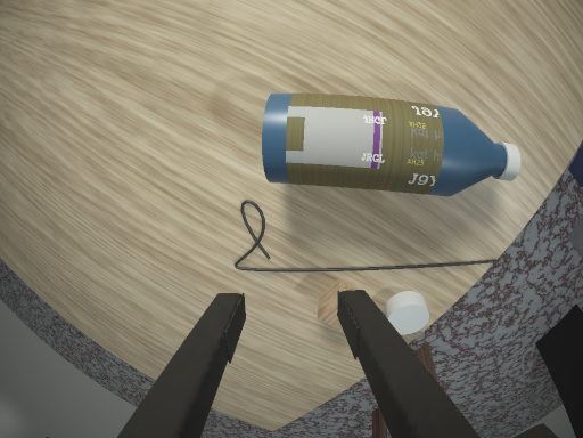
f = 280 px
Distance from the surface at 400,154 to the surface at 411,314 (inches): 7
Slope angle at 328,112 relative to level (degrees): 43
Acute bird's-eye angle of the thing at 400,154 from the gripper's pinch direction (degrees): 2
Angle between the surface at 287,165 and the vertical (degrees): 68
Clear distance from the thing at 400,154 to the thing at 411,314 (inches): 5
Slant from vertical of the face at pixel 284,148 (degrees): 89
